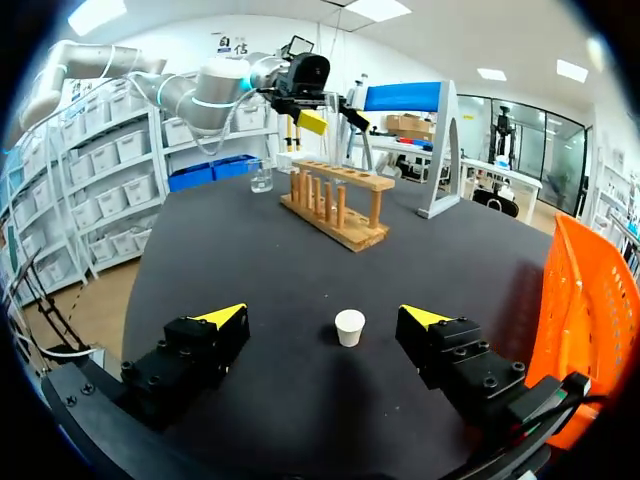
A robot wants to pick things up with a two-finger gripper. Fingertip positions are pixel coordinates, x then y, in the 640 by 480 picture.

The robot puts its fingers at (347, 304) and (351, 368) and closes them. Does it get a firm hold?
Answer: Yes

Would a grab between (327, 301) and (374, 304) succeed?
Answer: No

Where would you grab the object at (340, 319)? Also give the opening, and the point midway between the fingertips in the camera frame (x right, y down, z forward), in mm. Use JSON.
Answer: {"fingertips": [[322, 331], [375, 334]], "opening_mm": 42, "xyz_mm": [19, 77, 150]}

